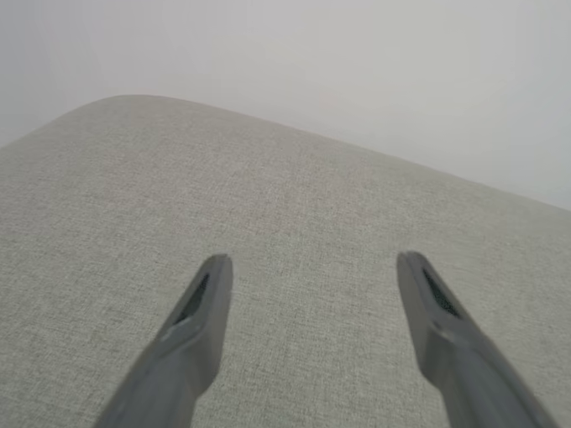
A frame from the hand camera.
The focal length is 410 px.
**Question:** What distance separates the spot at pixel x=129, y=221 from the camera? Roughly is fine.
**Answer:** roughly 11 inches

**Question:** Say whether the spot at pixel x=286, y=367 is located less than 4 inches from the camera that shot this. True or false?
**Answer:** false

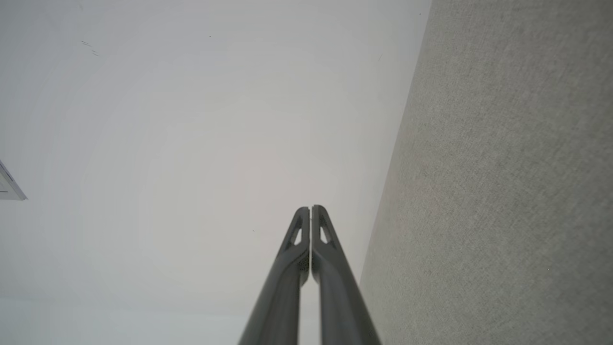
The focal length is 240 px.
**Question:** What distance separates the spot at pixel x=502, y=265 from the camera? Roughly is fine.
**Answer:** roughly 6 inches

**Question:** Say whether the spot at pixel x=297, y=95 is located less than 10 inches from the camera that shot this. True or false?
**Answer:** false

